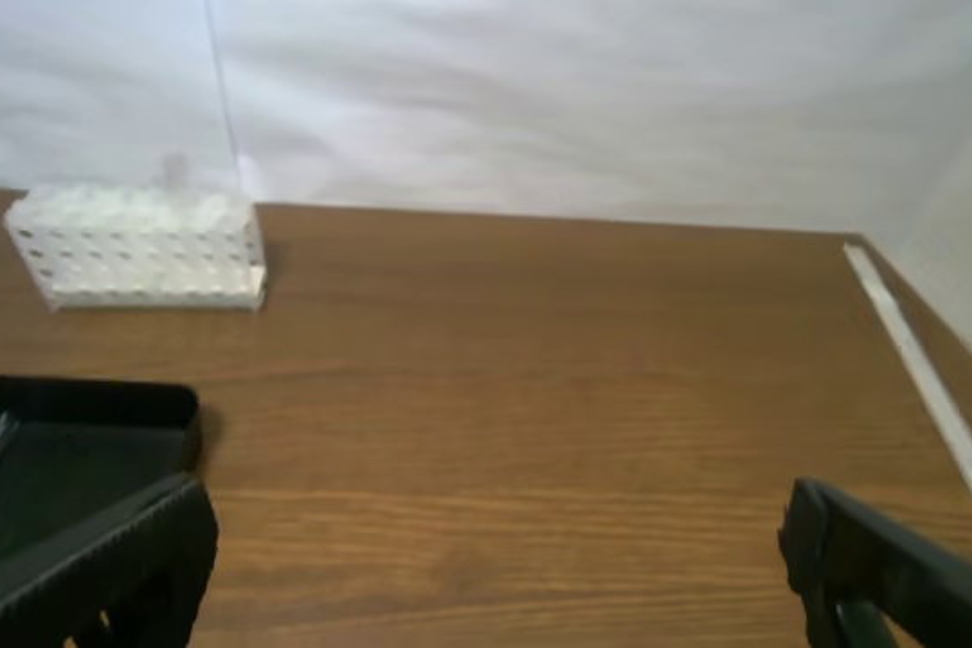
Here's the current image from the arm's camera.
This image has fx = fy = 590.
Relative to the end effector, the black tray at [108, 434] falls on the left.
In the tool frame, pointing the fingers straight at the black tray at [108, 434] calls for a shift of 283 millimeters to the left and 192 millimeters down.
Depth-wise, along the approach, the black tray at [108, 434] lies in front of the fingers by 256 millimeters.
